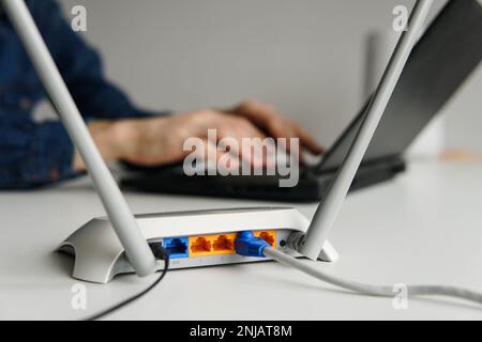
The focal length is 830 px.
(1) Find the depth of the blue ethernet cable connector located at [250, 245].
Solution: Somewhere near 538mm.
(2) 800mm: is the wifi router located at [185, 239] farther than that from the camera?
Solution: No
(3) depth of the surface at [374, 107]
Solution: The depth is 528mm.
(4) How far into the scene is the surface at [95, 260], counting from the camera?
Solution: About 515mm.
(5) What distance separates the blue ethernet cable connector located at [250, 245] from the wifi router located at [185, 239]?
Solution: It's about 42mm.
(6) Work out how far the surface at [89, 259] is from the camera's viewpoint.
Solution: Depth: 517mm.
